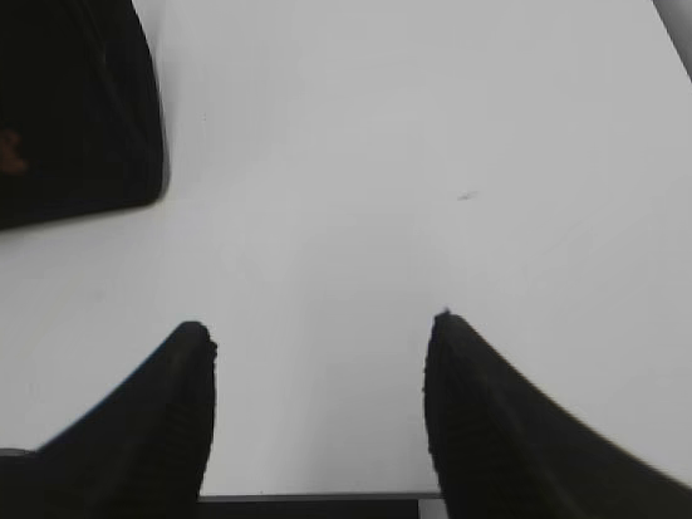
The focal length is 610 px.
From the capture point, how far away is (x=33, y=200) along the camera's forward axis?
1.241 ft

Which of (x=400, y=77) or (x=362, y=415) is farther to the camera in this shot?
(x=400, y=77)

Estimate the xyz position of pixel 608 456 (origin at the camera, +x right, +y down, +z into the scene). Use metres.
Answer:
(0.031, 0.023, 0.076)

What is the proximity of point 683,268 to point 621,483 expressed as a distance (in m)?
0.36

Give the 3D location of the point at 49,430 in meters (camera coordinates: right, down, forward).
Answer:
(-0.161, 0.093, 0.336)

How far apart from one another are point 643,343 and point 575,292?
0.05 metres

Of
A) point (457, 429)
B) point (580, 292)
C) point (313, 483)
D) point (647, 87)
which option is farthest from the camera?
point (647, 87)

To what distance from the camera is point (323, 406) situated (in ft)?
1.13

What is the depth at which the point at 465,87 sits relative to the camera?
463 millimetres

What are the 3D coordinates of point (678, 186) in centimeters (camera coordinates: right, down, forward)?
(22.1, -4.9, 41.7)

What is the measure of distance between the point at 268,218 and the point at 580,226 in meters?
0.20

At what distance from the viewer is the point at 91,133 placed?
0.35 metres

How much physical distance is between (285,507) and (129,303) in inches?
5.91

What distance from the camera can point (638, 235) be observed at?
1.306 feet

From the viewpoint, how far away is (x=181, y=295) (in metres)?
0.38

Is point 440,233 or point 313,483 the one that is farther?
point 440,233

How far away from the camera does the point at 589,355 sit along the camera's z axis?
35.9 cm

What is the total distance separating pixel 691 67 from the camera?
19.65 inches

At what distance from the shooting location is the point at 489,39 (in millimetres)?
489

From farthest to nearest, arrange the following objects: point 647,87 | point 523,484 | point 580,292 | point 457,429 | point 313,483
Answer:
point 647,87, point 580,292, point 313,483, point 457,429, point 523,484

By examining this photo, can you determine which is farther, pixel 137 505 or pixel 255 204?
pixel 255 204

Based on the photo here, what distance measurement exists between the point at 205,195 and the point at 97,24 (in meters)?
0.13

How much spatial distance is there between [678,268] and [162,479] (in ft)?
1.24
